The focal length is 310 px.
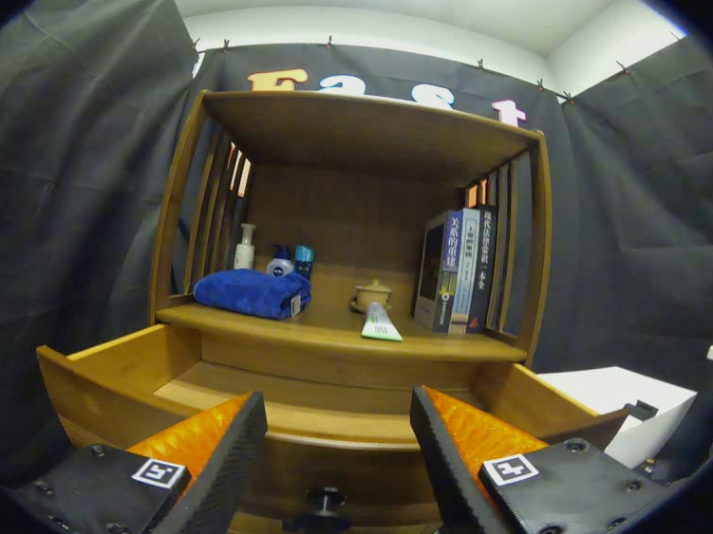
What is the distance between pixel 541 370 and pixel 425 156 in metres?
1.231

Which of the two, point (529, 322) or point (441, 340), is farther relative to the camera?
point (441, 340)

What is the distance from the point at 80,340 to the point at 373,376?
899mm

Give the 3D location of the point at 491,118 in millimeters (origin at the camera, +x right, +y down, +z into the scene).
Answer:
(694, -866, 1302)

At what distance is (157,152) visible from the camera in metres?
0.988

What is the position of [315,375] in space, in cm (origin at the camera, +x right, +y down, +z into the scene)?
(-7.0, 21.8, 51.2)

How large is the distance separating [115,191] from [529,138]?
1173 millimetres

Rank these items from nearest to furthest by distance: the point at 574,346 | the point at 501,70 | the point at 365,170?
the point at 365,170 → the point at 574,346 → the point at 501,70

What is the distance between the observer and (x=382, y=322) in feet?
1.583

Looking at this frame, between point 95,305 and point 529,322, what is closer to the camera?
point 529,322

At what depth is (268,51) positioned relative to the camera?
4.135 ft

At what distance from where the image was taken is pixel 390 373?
52.0 centimetres

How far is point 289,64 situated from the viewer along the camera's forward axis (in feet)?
4.125

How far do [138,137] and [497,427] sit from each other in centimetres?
132.0

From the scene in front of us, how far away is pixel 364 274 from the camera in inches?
30.18

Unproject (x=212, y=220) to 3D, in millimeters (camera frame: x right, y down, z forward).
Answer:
(-283, -107, 560)

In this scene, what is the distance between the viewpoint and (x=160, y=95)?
92.8 cm

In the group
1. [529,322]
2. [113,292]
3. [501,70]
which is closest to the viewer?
[529,322]

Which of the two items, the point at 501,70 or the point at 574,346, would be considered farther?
the point at 501,70

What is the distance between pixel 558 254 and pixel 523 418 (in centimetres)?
118.9

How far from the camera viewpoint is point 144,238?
0.962m

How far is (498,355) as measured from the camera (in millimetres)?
406

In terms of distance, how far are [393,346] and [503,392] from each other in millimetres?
199
